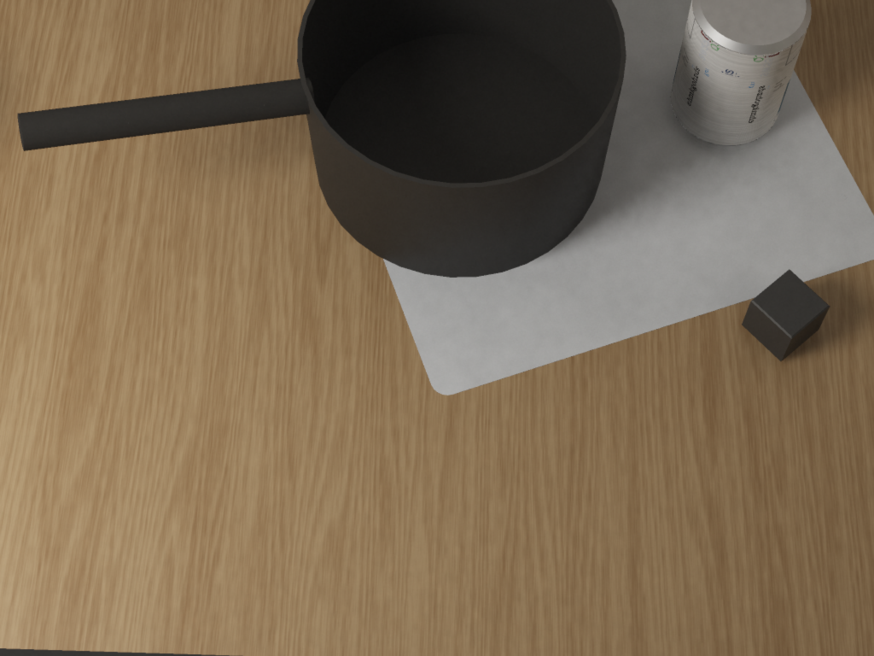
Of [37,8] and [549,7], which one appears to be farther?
[37,8]

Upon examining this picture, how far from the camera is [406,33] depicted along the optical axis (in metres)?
1.089

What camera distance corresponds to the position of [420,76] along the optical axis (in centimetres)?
108.4

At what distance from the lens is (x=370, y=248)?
1023mm

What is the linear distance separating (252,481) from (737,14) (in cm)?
41.4

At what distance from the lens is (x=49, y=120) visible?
2.960ft

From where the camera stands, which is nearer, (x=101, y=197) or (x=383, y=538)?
(x=383, y=538)

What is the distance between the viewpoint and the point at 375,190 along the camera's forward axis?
0.946 meters

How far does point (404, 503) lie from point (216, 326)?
0.556 feet

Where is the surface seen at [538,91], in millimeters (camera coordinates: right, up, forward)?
(70, 161, 1078)

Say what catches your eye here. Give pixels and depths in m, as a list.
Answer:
- block (785, 315): 0.968 m

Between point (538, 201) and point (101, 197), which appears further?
point (101, 197)

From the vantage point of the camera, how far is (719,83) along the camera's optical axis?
100.1 cm

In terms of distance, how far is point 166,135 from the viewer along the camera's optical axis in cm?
106.8

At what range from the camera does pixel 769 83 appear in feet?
3.278

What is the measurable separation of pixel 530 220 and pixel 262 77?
23.9 centimetres

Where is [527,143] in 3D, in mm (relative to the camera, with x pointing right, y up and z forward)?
(61, 123, 1060)

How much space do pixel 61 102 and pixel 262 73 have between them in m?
0.139
